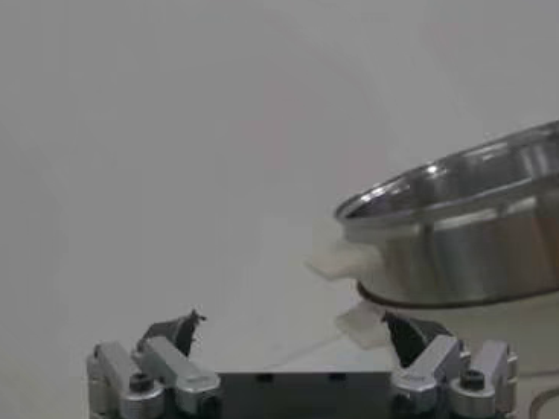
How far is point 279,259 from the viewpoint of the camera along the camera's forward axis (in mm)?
745

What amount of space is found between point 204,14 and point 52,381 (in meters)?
0.543

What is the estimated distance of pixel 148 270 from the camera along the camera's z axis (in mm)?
702

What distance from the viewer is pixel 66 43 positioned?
25.16 inches

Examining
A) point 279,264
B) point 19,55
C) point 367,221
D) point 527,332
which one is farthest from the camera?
point 279,264

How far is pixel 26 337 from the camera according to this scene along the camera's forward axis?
66.6 cm

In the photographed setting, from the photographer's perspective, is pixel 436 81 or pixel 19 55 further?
pixel 436 81

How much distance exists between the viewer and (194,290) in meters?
0.717

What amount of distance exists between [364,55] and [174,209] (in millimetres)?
358

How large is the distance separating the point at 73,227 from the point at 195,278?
0.180 m

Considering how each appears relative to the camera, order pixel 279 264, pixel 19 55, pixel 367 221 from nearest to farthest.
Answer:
pixel 367 221 → pixel 19 55 → pixel 279 264

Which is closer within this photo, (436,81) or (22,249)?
(22,249)

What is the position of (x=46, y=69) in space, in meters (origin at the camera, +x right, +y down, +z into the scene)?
(-0.301, -0.181, 0.638)

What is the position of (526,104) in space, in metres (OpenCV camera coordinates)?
(0.414, -0.176, 0.856)

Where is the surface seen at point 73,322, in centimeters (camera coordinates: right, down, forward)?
(-28.2, 15.4, 67.7)

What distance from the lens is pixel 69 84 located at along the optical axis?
0.647 meters

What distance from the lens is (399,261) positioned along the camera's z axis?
0.369m

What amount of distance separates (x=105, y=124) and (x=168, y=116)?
8.3 centimetres

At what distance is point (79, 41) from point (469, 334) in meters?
0.574

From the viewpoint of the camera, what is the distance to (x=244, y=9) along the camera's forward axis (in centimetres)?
68.9

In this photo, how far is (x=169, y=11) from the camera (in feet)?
2.176

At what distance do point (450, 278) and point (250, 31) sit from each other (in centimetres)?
48.2
